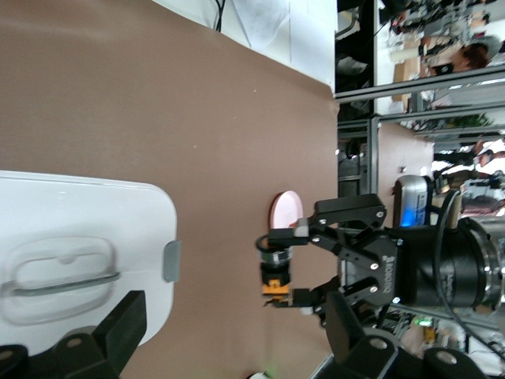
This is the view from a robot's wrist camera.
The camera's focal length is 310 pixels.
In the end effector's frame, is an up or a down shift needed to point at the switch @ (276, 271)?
down

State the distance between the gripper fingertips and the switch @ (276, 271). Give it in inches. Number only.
7.6

